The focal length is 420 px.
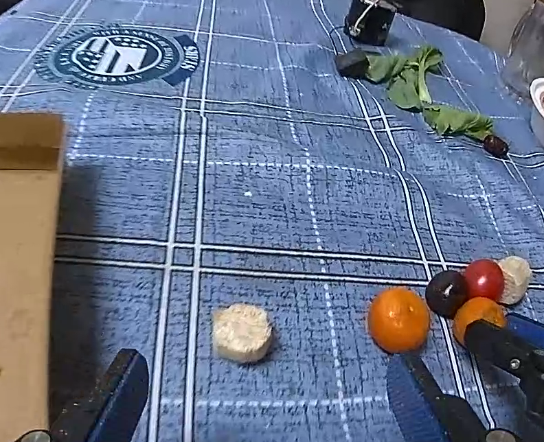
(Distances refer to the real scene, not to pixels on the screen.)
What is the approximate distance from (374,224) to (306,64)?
0.206 m

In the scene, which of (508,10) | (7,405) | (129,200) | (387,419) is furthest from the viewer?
(508,10)

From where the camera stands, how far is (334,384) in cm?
18.9

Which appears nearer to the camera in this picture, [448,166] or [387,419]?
[387,419]

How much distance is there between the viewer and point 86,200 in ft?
0.759

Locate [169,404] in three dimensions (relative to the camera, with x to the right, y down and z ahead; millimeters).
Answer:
(-44, 78, 166)

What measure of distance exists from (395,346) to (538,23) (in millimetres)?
529

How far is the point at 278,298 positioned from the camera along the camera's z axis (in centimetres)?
21.7

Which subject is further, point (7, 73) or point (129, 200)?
point (7, 73)

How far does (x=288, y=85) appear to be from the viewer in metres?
0.366

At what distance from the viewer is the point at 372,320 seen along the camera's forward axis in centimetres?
20.3

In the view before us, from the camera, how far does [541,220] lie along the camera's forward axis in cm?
32.1

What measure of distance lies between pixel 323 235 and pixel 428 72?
0.341m

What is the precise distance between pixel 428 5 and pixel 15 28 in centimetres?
122.7

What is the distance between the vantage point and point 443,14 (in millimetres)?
1168

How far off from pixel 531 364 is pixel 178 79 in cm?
32.8

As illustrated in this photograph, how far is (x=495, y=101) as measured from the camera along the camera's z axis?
475 mm

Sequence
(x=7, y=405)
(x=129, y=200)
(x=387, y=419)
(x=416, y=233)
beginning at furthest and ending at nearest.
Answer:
1. (x=416, y=233)
2. (x=129, y=200)
3. (x=387, y=419)
4. (x=7, y=405)

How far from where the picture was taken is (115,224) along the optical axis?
225 mm

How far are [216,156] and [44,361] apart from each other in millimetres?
180

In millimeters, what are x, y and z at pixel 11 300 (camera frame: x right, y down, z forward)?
(-125, 37, 173)

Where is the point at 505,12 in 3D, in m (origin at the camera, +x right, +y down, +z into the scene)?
(0.928, -0.849, 1.354)
